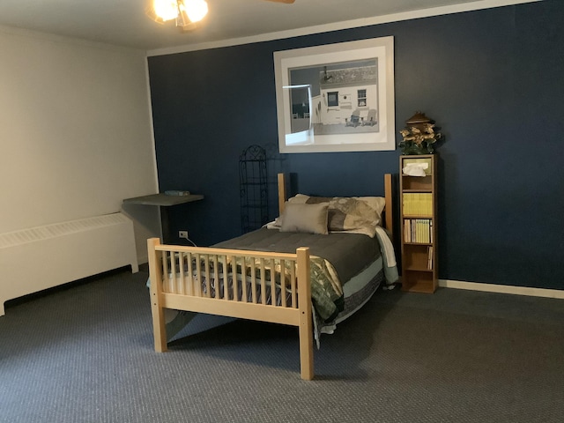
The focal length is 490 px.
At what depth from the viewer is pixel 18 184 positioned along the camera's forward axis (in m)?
4.18

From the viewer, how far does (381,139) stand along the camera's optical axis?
430 centimetres

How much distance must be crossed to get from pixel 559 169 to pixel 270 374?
265 cm

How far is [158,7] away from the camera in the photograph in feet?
7.77

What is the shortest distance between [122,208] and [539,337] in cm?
396

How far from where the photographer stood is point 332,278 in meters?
3.10

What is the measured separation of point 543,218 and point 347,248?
1.60 metres

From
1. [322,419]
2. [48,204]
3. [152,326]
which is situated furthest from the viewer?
[48,204]

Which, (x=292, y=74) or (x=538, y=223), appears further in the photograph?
(x=292, y=74)

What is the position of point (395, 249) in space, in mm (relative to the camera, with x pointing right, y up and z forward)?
(1013, -343, 4379)

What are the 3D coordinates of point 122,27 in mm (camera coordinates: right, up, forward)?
(-1365, 1577, 4199)

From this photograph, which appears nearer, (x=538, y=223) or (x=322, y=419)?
(x=322, y=419)

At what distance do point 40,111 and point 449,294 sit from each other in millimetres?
3862

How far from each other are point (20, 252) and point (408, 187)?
3251 millimetres

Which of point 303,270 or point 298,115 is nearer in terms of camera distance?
point 303,270

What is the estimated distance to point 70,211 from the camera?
4617 mm

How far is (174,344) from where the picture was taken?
10.6ft

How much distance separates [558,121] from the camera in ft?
12.0

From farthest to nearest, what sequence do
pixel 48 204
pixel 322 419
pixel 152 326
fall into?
1. pixel 48 204
2. pixel 152 326
3. pixel 322 419

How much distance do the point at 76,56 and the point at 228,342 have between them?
10.3ft

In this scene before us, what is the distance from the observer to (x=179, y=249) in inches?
117

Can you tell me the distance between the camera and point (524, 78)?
3727mm

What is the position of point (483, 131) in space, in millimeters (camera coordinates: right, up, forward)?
(1607, 637, 3906)
